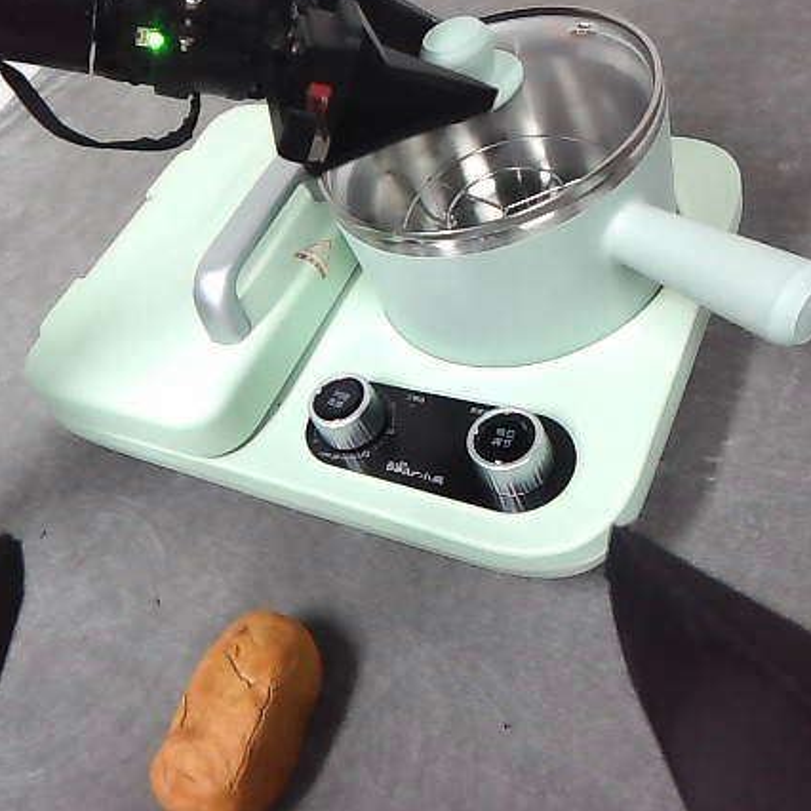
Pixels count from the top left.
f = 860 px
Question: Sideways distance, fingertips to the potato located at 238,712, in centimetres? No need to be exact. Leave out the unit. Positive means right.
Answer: -3

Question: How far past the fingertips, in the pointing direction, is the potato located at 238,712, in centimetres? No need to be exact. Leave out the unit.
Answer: 18

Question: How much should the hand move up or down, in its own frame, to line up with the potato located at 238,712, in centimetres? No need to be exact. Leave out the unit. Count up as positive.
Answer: -20

